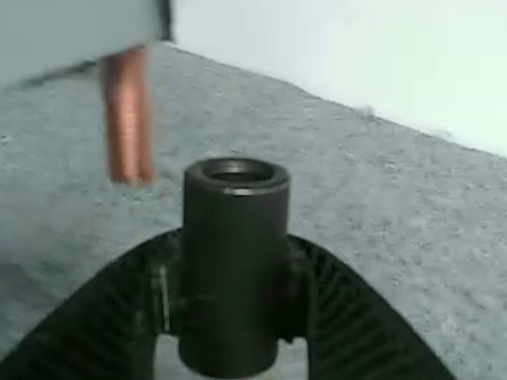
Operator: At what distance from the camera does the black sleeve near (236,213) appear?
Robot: 0.109 meters
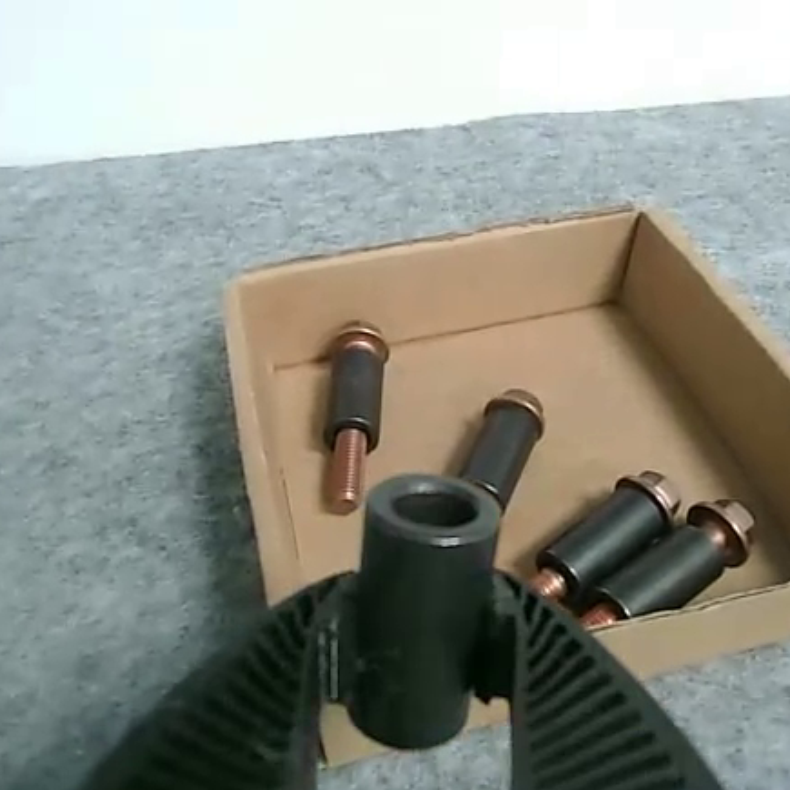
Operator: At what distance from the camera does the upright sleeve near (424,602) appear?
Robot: 0.111 meters
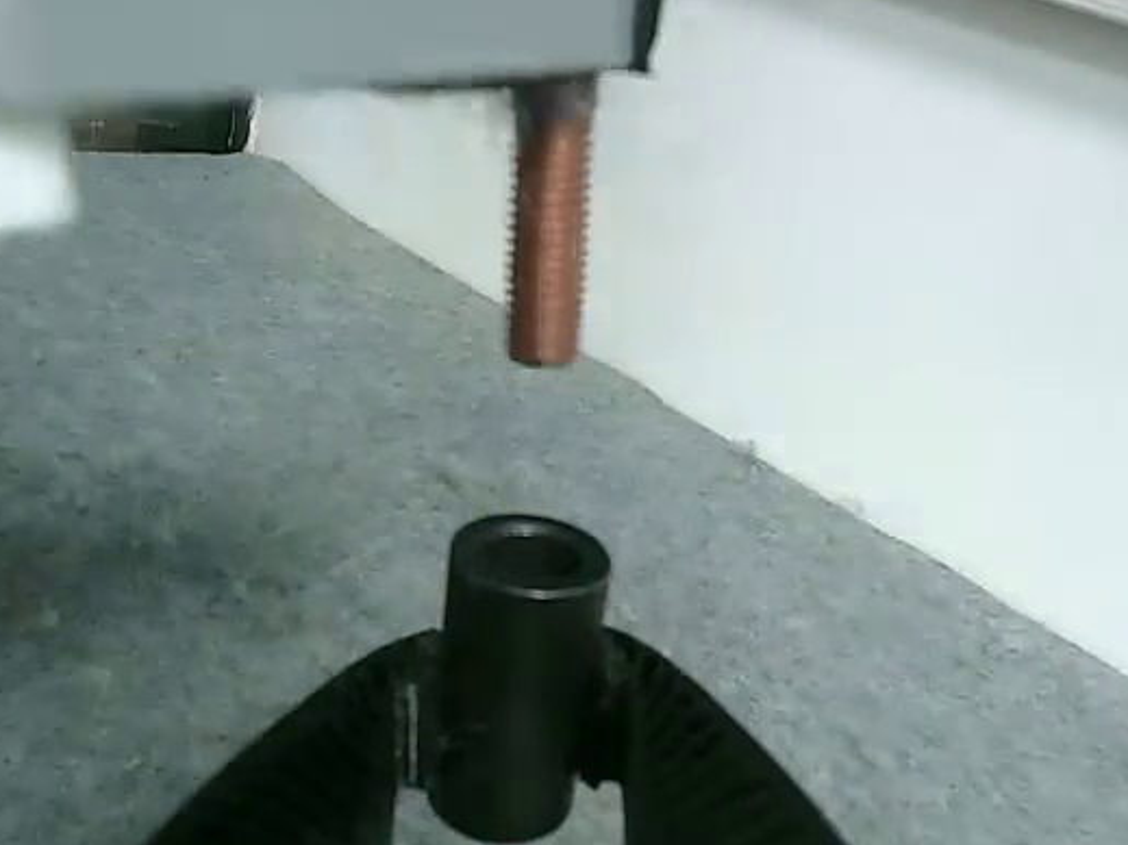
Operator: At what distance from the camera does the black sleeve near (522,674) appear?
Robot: 0.111 meters
